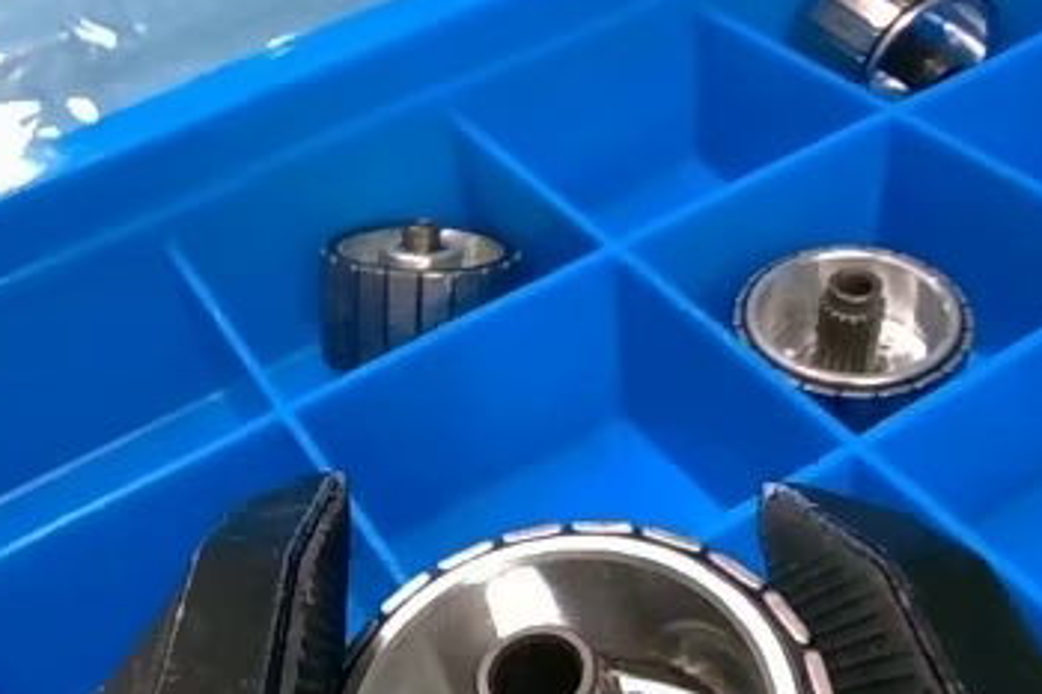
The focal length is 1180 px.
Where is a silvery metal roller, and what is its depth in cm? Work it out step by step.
Pixel: (400, 281)
Edges: (323, 314), (483, 234)
Size in the image = √((483 - 323)² + (314 - 234)²) = 179 px
Real size ≈ 3.0 cm
Distance = focal length × real size / size in the image = 1180 × 3.0 / 179 = 19.8 cm
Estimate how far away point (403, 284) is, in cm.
18.4
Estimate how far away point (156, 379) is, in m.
0.198
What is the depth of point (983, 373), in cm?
15.1
